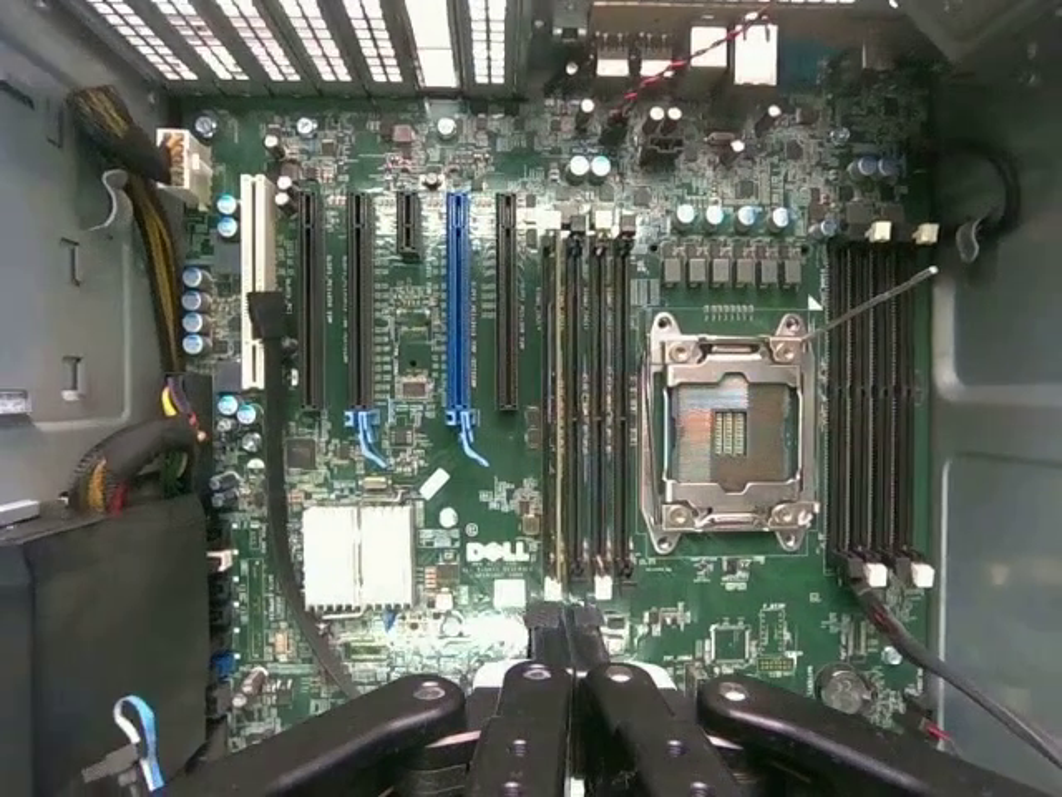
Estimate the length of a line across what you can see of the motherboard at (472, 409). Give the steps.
True size ≈ 30.6 cm
Edges: (217, 419), (925, 393)
Apparent size = √((925 − 217)² + (419 − 393)²) = 708 px
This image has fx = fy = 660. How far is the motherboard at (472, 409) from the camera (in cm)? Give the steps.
Depth = focal length × true size / apparent size = 660 × 30.6 / 708 = 28.5 cm
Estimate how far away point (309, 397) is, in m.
0.271
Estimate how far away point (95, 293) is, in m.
0.228
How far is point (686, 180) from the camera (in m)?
0.283
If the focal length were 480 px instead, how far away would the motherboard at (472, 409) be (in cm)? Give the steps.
Depth = focal length × true size / apparent size = 480 × 30.6 / 708 = 20.7 cm
